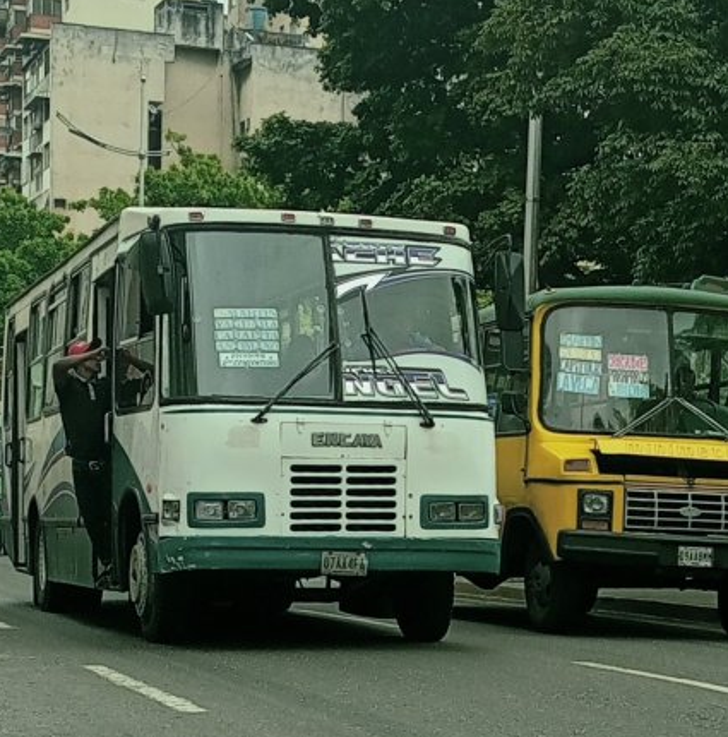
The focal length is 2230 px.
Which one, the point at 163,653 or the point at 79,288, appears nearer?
the point at 163,653

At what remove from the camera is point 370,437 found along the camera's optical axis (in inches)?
602

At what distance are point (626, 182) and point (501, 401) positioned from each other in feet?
11.7

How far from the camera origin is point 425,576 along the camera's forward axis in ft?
52.9

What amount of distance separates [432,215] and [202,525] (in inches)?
750

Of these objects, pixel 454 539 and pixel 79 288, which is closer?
pixel 454 539

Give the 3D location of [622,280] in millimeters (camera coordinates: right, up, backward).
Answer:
(3593, 1225, -30895)

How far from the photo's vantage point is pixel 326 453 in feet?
49.8

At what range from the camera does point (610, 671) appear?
14.0m

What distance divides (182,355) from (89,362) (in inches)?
79.6

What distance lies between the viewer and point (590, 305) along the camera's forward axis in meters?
18.5

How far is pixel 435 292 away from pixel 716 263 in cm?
741

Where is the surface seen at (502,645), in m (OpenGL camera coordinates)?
(1.03, -2.05, -16.53)

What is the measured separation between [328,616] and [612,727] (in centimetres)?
960

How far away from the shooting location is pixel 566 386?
1841 centimetres

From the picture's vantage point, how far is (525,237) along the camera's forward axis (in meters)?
31.0

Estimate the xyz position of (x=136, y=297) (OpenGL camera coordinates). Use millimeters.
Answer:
(-1655, 517, -16236)

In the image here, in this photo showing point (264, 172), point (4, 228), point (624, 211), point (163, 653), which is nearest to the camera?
point (163, 653)

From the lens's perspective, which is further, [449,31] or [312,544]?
[449,31]

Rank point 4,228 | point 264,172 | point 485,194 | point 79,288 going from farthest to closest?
point 4,228 → point 264,172 → point 485,194 → point 79,288

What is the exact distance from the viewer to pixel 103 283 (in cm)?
1749

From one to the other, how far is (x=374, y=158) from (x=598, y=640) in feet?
69.9

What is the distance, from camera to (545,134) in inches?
1282
